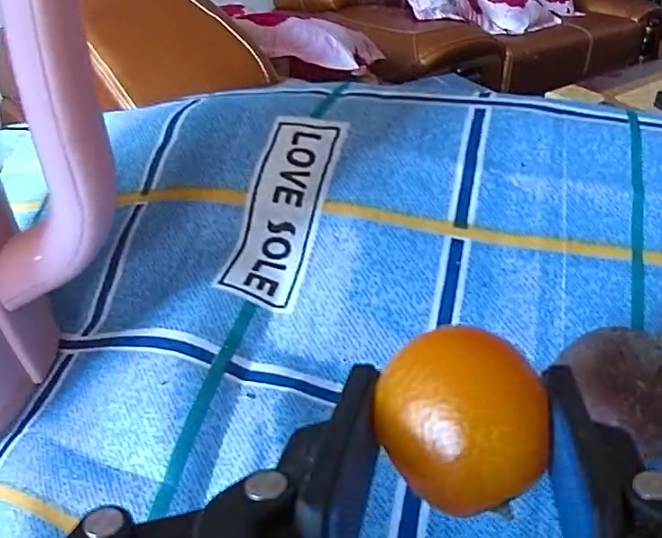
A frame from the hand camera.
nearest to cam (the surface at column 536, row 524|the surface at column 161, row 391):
the surface at column 536, row 524
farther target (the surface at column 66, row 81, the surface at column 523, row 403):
the surface at column 66, row 81
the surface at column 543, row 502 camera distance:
0.155m
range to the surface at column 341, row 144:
0.252m
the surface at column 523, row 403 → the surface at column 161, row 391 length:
0.136m
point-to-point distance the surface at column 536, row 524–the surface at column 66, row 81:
0.194m
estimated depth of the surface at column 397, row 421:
0.100m
